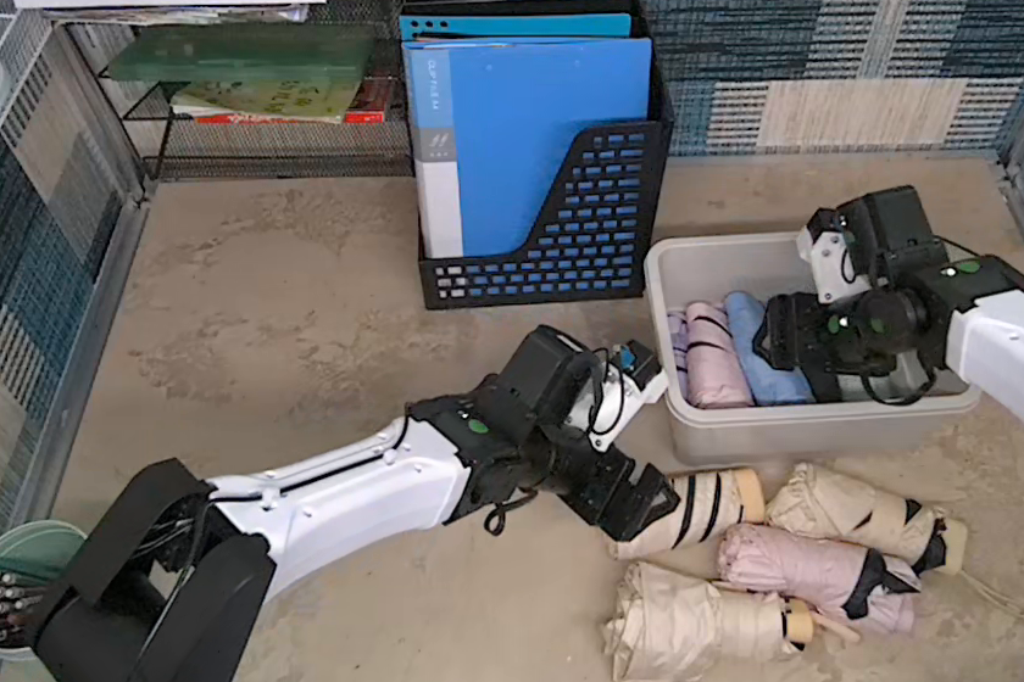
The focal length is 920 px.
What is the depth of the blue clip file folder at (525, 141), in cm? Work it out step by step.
True span ≈ 22.6 cm
Edge pixels: (525, 35), (525, 247)
Span in the image = 247 - 35 = 212 px
Depth = focal length × true span / span in the image = 920 × 22.6 / 212 = 98.1 cm
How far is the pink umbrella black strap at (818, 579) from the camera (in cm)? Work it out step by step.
True span ≈ 18.5 cm
Edge pixels: (716, 556), (920, 602)
Span in the image = √((920 - 716)² + (602 - 556)²) = 209 px
Depth = focal length × true span / span in the image = 920 × 18.5 / 209 = 81.4 cm
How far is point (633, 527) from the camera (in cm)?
75.7
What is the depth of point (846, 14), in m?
1.106
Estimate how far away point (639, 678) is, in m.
0.805
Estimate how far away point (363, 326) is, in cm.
107.2
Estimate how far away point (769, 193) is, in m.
1.213
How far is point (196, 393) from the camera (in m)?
1.022
